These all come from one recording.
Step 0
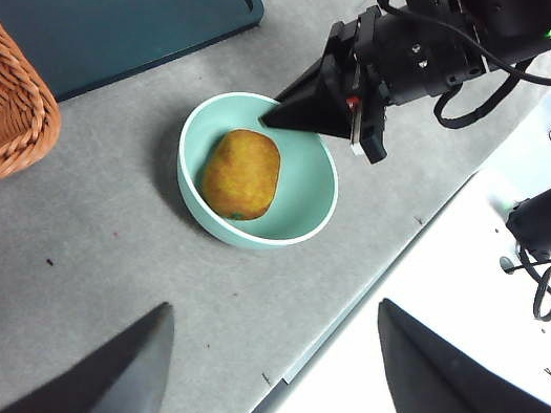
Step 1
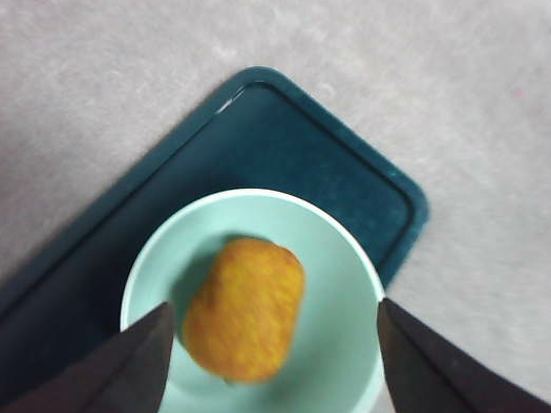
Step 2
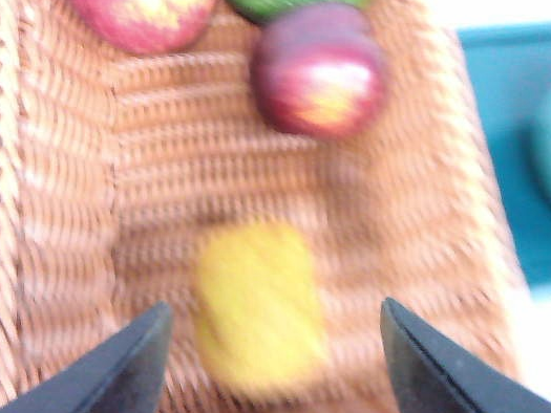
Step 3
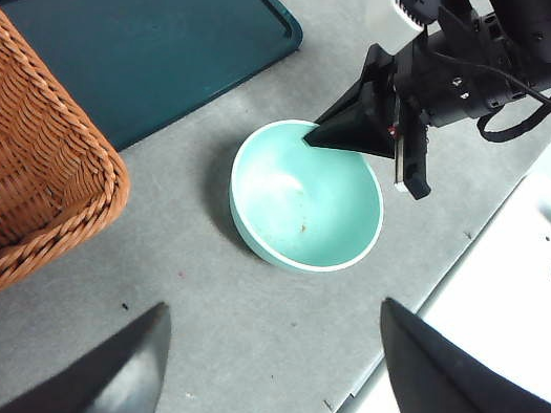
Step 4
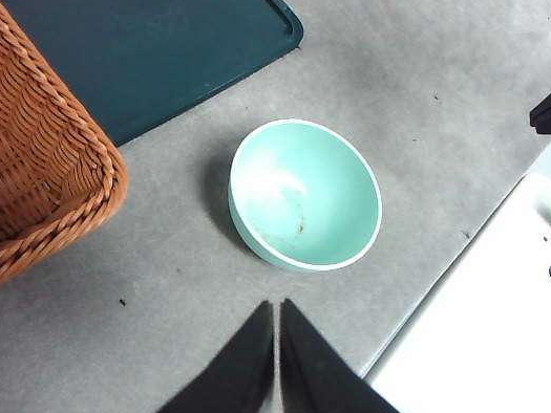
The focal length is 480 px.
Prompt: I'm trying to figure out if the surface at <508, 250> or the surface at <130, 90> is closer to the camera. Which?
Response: The surface at <130, 90>

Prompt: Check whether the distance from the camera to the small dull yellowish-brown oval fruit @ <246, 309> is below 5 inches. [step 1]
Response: No

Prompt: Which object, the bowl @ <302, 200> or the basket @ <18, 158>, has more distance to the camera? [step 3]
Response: The bowl

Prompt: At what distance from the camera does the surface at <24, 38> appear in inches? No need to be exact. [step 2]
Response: 8 inches

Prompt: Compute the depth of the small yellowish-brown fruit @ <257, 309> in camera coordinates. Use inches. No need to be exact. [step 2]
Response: 7 inches

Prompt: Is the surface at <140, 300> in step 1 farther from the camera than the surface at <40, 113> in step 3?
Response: No

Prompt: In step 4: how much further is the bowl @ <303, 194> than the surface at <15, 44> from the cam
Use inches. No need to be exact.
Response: 5 inches

